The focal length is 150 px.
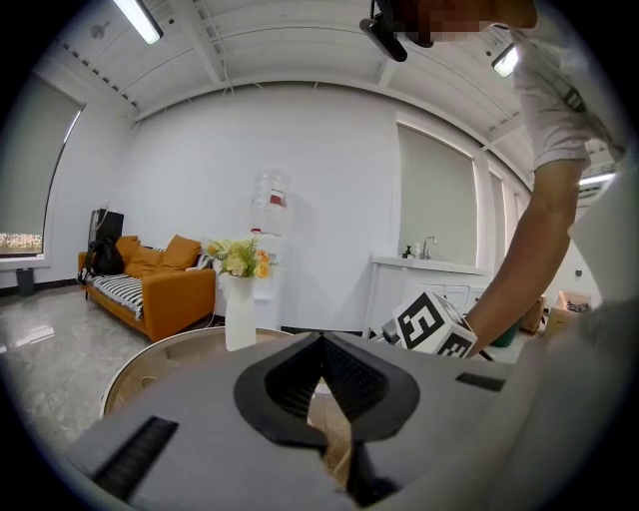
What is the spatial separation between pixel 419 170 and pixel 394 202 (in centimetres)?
67.0

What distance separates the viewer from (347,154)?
1304mm

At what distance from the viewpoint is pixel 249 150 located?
4.172 ft

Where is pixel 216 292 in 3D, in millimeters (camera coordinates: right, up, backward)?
(-1013, -373, -1279)

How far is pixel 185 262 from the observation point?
1063 mm

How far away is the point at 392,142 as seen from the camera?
1327 millimetres

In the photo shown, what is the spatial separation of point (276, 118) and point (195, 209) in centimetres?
130.1

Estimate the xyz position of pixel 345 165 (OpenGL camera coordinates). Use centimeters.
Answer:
(24.6, 85.7, -130.5)

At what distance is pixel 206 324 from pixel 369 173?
84.21 inches

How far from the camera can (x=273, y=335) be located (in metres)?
0.530

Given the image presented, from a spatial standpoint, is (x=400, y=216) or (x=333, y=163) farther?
(x=400, y=216)

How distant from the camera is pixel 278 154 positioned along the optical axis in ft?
4.202

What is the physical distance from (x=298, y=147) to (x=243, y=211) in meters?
0.818

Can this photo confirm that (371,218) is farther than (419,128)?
No

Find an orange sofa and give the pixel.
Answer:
(149, 290)

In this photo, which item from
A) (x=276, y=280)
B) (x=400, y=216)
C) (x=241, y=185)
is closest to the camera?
(x=276, y=280)

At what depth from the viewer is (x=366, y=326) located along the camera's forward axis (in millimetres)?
1279

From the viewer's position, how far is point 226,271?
0.381 metres
